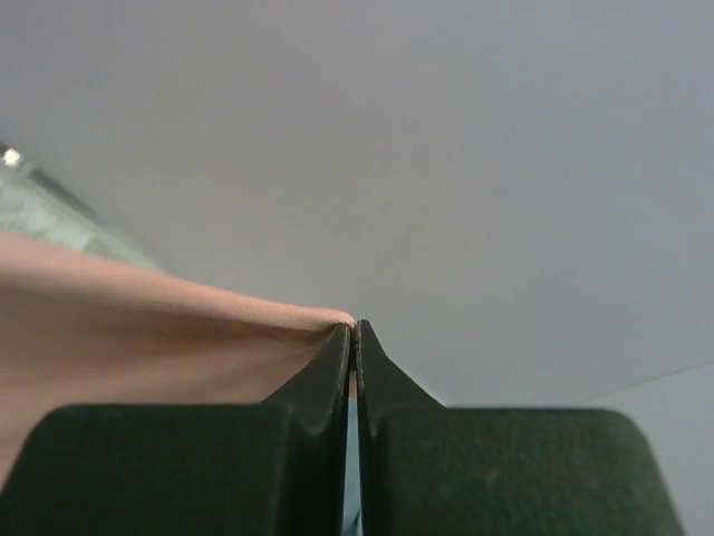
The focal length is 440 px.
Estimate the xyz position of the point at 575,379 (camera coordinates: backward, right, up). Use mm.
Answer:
(-575, 288, -140)

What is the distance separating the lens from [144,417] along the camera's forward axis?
0.034 meters

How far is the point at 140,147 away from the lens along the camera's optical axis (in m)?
0.558

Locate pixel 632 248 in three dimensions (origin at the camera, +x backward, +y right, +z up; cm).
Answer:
(-43.6, 27.6, 2.5)

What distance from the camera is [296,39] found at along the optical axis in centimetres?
41.2

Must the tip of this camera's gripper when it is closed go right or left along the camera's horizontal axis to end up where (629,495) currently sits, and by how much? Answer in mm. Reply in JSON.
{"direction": "right", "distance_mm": 20}

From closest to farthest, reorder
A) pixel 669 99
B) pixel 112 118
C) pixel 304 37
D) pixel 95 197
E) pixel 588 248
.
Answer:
pixel 669 99
pixel 304 37
pixel 588 248
pixel 112 118
pixel 95 197

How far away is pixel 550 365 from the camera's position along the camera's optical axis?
57.4 cm

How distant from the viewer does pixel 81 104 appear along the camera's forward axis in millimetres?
542

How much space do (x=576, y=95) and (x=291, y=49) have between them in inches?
10.31

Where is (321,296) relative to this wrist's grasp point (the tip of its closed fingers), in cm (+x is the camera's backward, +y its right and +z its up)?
(-47.9, -4.9, -1.4)

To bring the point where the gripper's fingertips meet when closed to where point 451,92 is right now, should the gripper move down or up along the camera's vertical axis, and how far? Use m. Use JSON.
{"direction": "up", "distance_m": 0.185}

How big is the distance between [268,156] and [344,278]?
0.611 feet

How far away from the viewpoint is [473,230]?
0.482m

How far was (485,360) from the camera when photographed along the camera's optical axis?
0.606 meters

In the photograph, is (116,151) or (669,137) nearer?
(669,137)

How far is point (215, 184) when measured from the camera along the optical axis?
1.825ft

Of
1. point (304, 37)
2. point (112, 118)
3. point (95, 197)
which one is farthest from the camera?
point (95, 197)

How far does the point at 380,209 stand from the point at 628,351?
1.116 ft

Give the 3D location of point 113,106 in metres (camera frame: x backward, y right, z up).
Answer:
(-0.529, -0.298, 0.202)

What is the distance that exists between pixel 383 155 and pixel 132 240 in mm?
392

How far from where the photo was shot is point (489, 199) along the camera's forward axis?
0.453 m

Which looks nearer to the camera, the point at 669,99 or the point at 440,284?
the point at 669,99

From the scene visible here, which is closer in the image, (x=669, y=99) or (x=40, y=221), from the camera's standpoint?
(x=669, y=99)

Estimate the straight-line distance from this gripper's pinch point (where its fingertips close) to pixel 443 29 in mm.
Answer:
326

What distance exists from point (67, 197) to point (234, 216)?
0.776 ft

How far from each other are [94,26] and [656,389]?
755 millimetres
